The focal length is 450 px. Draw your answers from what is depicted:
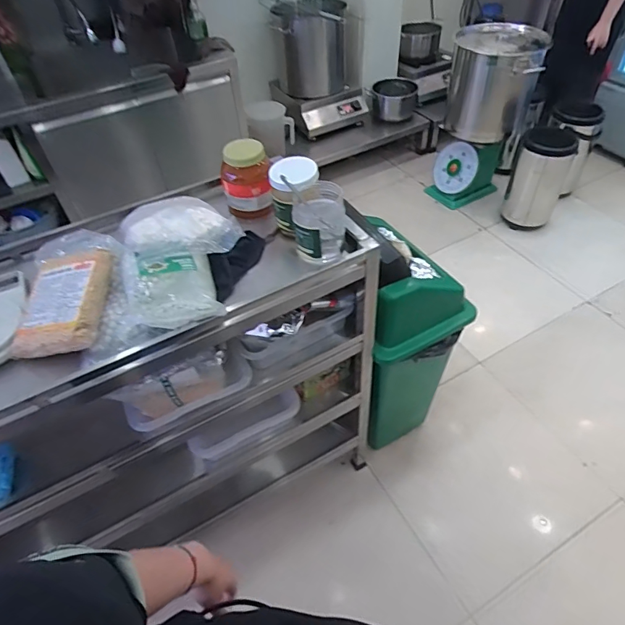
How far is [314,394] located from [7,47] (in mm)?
1758

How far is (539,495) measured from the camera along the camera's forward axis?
1.40 meters

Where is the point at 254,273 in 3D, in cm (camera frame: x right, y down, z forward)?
(-11.0, -7.3, 85.5)

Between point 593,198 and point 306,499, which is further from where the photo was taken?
point 593,198

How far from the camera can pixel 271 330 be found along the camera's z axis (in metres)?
0.88

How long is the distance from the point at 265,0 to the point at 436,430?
2162 mm

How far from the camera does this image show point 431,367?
1.34 m

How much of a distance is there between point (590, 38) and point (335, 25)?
1.22 metres

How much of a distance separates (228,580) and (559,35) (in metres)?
2.73

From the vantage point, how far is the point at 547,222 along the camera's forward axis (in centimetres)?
222.0

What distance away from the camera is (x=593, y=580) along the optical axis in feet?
4.13

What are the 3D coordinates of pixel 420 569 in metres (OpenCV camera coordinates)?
(0.312, 0.741, 1.303)

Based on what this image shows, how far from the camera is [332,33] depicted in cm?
234.2

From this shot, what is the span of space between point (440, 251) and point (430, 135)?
792mm

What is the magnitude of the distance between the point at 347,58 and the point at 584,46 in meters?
1.17

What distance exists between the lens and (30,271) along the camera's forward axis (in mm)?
853

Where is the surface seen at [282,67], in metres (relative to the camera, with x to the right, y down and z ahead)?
(-0.166, -1.358, 2.500)

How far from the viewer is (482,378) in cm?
166.8

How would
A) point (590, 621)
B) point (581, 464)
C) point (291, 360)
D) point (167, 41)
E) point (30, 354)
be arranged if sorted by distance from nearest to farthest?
point (30, 354)
point (291, 360)
point (590, 621)
point (581, 464)
point (167, 41)

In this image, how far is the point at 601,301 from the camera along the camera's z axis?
72.82 inches

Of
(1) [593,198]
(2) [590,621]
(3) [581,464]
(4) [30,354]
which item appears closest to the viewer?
(4) [30,354]

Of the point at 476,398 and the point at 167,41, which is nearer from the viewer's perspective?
the point at 476,398

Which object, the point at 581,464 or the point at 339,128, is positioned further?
the point at 339,128
